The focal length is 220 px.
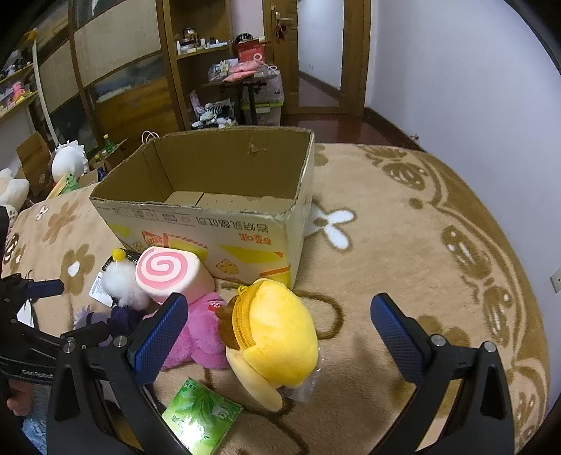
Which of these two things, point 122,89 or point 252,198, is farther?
point 122,89

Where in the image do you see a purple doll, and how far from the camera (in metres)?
(123, 319), 0.172 metres

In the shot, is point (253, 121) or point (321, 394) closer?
point (321, 394)

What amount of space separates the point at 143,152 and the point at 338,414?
0.39 meters

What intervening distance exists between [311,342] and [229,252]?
0.329 ft

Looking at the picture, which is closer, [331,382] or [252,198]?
[331,382]

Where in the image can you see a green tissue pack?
(200, 417)

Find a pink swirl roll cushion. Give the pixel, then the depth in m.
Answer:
[172,277], 0.179 m

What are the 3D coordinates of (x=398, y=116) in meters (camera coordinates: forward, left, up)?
(1.344, -0.939, 0.916)

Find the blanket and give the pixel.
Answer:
(403,245)

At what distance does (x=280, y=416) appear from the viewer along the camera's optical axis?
138mm

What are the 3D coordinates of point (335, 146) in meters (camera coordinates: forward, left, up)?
(0.406, -0.113, 0.176)

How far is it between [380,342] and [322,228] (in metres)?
0.15

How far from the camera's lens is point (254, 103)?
1109 millimetres

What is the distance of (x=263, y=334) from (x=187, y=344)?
0.269 feet

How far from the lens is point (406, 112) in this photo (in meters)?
1.23

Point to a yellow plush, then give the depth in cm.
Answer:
(277,333), 12.9 cm

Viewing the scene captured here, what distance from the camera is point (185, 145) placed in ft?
0.88

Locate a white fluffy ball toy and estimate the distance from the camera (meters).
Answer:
[121,282], 0.170 meters

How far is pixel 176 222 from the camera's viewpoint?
166 mm

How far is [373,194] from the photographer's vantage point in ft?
0.99

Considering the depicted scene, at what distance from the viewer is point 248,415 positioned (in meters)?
0.14

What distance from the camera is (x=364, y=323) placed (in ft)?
0.62
